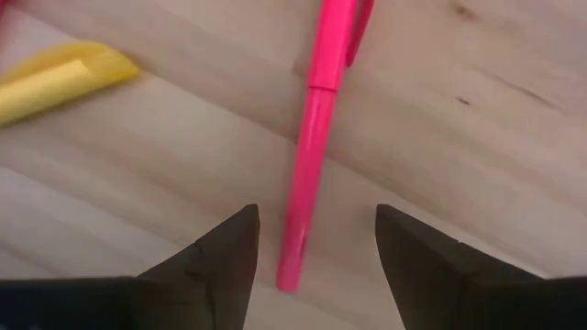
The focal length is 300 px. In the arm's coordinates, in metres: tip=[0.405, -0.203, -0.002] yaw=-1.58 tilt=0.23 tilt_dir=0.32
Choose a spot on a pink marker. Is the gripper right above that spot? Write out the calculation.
Pink marker: pixel (314, 137)
Where the gripper would land: (318, 213)
Offset right in the image ≈ -0.002 m
Offset up in the image ≈ 0.029 m
Image right, in the arm's axes = (cos(yaw), sin(yaw)) = (cos(-1.58), sin(-1.58)) = (-0.009, -1.000)
Image up, in the arm's axes = (-sin(yaw), cos(yaw)) = (1.000, -0.009)
Move = offset right × image right + offset up × image up = -0.002 × (-0.009, -1.000) + 0.029 × (1.000, -0.009) = (0.029, 0.002) m
New position = tip + move = (0.405, -0.203) + (0.029, 0.002) = (0.434, -0.201) m
Distance to move = √(0.029² + 0.002²) = 0.029 m
Lined up (within 0.02 m)? 0.029 ≥ 0.02, so no
